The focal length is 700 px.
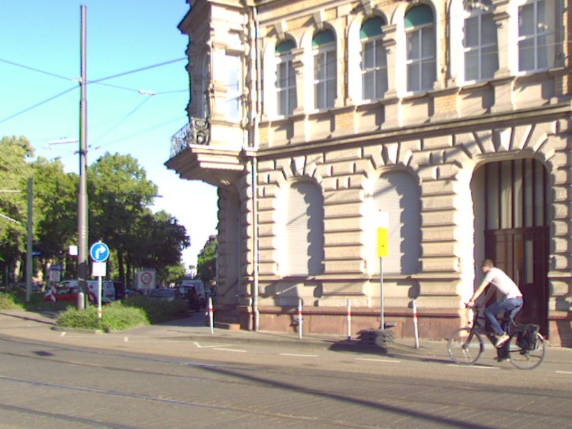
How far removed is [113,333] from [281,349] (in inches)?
269

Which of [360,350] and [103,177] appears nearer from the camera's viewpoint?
[360,350]

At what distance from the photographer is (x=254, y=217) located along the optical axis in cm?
1970

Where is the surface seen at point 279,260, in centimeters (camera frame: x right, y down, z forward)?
(-17, 124, 1930)

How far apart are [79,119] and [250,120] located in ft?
24.5

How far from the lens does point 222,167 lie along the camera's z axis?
67.3ft

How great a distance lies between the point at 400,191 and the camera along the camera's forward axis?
17353mm

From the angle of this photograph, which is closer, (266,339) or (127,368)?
(127,368)

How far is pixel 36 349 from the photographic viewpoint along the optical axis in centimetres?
1366

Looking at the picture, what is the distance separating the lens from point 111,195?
61.5m

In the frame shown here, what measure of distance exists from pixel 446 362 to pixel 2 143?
77.3 m

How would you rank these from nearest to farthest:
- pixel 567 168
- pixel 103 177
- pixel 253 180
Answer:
pixel 567 168 → pixel 253 180 → pixel 103 177

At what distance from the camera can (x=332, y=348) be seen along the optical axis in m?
14.0

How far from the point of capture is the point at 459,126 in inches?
637

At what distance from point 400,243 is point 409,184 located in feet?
4.65

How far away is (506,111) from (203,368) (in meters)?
9.12

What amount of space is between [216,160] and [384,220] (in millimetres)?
5311

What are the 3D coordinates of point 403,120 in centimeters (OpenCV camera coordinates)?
(286, -219, 1693)

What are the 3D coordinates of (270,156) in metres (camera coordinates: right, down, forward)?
(-0.41, -1.56, 19.65)

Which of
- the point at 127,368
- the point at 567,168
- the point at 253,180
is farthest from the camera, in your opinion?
the point at 253,180

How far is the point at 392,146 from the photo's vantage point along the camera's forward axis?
17.3 m

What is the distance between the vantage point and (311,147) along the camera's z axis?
18.8 meters
